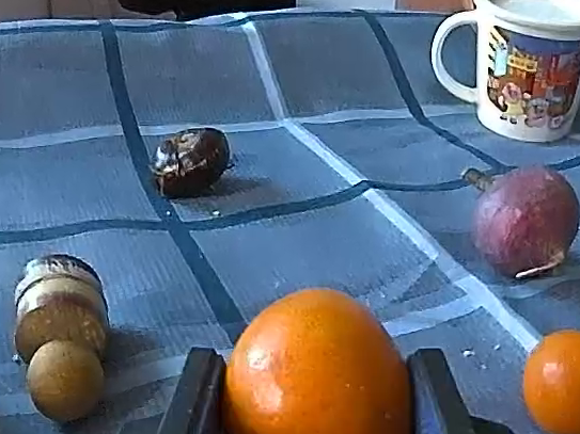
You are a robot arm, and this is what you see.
If a person looks straight into the lens, is the cartoon mug on their right side relative to the dark wrinkled fruit near (x=192, y=158)? -> no
Which side of the cartoon mug is the dark wrinkled fruit near (x=192, y=158) on, left or right? -> left
If the image is covered over from the top downward, is the cartoon mug hidden before the dark wrinkled fruit near (x=192, y=158)? -> yes
If this photo were flipped upside down, would the cartoon mug appear below the dark wrinkled fruit near (x=192, y=158)? -> yes
